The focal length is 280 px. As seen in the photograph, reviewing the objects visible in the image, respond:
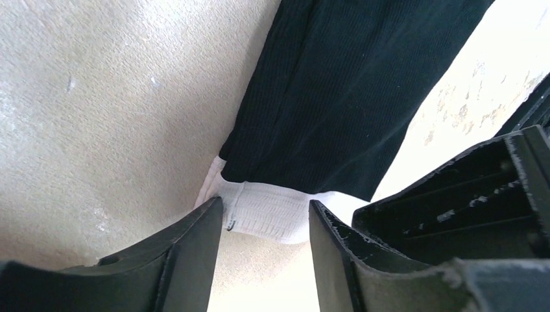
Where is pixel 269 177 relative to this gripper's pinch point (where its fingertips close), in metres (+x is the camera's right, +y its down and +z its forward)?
(0.002, -0.013, 0.013)

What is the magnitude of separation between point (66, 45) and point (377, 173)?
19.7 cm

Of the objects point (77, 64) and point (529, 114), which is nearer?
point (77, 64)

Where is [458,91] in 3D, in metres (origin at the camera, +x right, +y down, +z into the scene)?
(0.159, -0.058, 0.245)

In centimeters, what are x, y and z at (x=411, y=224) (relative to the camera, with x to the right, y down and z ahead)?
(5.8, 2.9, 12.1)

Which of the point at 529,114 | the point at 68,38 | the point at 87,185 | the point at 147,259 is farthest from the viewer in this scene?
the point at 529,114

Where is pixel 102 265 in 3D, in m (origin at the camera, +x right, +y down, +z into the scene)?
(-0.042, 0.026, 0.067)

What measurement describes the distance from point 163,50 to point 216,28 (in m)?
0.025

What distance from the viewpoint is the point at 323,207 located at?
0.411 feet

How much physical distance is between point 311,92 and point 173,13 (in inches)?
3.03

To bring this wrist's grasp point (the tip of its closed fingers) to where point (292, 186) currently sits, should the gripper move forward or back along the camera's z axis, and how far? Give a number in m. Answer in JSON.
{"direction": "forward", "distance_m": 0.022}

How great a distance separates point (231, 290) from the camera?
0.640 feet

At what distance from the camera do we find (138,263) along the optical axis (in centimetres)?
6.7

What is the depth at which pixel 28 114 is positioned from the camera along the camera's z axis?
9.9 centimetres

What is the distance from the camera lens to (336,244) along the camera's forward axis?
0.281 ft

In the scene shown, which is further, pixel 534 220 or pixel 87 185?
pixel 87 185

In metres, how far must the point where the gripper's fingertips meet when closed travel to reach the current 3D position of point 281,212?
0.025

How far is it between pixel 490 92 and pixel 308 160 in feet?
0.764

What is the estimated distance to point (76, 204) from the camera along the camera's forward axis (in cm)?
12.0

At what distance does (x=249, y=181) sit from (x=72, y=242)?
87 millimetres

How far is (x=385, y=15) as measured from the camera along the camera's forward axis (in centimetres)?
15.4

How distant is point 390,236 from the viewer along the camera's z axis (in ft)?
0.416

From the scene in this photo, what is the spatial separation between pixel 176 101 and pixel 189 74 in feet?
0.043

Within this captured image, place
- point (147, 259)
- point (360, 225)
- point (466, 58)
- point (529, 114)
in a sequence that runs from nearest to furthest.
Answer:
point (147, 259), point (360, 225), point (466, 58), point (529, 114)

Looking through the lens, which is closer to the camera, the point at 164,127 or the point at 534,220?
the point at 534,220

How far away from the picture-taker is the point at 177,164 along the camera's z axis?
0.447ft

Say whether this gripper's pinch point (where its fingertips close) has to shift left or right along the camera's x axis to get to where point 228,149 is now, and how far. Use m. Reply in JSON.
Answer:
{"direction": "left", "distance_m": 0.019}
